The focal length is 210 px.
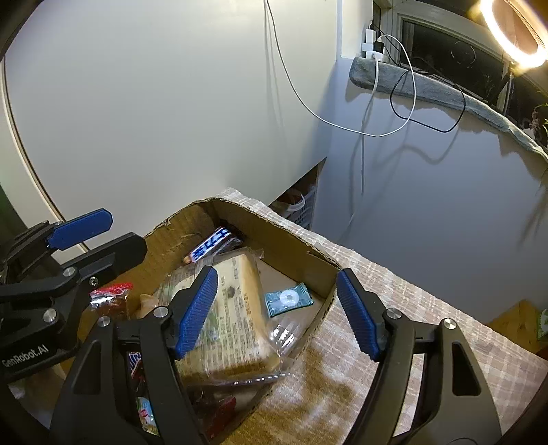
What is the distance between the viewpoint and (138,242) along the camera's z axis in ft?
0.317

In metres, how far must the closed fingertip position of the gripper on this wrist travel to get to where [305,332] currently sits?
0.073

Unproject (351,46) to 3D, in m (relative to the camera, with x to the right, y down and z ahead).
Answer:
(0.213, -0.471, 0.417)

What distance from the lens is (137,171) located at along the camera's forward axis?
0.205 meters

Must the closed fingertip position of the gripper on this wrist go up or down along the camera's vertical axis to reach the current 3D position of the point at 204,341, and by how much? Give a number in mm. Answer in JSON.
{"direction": "down", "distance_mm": 44}

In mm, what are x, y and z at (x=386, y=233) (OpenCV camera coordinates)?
(373, 58, 639)

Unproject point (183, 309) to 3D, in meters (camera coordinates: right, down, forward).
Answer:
(-0.037, 0.038, 0.075)

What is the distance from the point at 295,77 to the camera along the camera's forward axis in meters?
0.342

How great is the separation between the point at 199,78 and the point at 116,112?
11.0 centimetres

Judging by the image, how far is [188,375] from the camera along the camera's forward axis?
0.313 feet

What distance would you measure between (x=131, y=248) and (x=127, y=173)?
15.1 centimetres

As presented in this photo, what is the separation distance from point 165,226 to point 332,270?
0.542 feet

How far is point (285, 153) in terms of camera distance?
44.3 cm

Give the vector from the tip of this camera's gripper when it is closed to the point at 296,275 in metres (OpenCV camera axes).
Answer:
(0.020, 0.021, 0.072)

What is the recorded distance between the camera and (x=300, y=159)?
50.7 centimetres

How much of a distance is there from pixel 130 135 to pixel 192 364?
22.1 centimetres

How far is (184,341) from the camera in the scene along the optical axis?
64mm

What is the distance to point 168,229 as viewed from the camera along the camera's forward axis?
0.657 feet

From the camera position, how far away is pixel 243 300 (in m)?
0.133

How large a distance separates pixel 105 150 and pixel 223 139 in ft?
0.567

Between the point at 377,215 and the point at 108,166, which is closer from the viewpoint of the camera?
the point at 108,166

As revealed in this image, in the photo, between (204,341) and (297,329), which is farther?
(297,329)

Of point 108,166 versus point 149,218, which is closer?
point 108,166

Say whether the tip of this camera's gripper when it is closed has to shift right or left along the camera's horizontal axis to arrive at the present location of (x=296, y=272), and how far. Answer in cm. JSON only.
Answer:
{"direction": "right", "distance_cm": 2.0}

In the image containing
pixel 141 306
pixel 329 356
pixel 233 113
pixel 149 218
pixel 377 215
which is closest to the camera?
pixel 329 356

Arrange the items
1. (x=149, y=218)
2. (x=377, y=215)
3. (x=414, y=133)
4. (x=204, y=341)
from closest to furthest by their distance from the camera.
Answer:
(x=204, y=341), (x=149, y=218), (x=414, y=133), (x=377, y=215)

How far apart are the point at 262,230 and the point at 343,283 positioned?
0.359 feet
